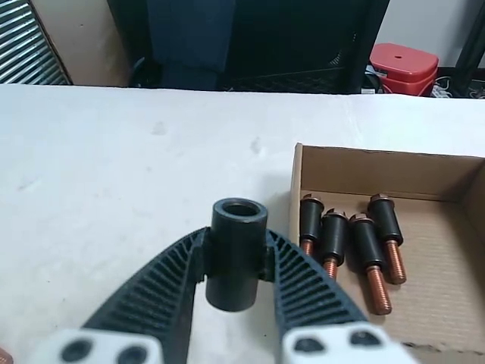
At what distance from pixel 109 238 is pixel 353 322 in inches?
8.89

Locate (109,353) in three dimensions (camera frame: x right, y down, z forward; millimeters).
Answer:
(-29, 35, 71)

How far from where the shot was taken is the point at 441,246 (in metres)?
0.255

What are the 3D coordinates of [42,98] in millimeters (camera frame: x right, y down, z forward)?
(-265, -107, 440)

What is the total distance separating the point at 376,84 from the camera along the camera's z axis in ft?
2.313

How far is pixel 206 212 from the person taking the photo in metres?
0.285

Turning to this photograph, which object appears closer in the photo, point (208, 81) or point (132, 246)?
point (132, 246)

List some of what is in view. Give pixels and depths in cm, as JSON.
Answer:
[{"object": "box", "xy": [379, 170], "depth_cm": 27.7}, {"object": "upright black sleeve", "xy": [236, 226], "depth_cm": 12.1}, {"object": "red container", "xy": [406, 65], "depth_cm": 124.5}]

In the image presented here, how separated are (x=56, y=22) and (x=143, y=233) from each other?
3.675ft

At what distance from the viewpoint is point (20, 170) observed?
0.331 m

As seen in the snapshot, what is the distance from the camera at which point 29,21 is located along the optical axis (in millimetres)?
966

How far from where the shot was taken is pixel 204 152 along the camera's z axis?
13.69 inches

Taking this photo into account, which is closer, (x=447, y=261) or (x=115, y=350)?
(x=115, y=350)

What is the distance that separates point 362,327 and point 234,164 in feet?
0.859

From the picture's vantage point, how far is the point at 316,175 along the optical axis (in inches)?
11.40

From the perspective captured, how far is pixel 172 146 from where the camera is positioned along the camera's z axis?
1.170 ft

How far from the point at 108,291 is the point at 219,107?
0.256 metres

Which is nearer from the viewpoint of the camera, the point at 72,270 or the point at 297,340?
the point at 297,340
